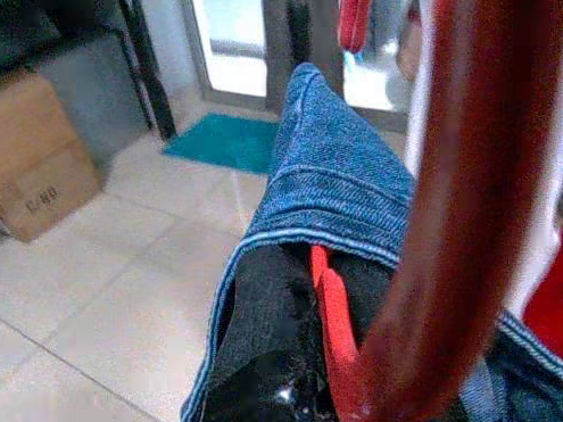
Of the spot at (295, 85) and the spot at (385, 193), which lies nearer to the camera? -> Pretty sure it's the spot at (385, 193).
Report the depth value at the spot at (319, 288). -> That's 7.0 cm.
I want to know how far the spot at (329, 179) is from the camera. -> I'd estimate 10.5 cm.
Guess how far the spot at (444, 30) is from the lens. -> I'd estimate 5.7 cm.
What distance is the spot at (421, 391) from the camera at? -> I'd say 6.1 cm.
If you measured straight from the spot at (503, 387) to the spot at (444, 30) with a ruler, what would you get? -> 8.0 cm or so.
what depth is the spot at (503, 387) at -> Roughly 10.0 cm from the viewpoint.
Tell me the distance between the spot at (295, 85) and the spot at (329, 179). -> roughly 6.9 cm
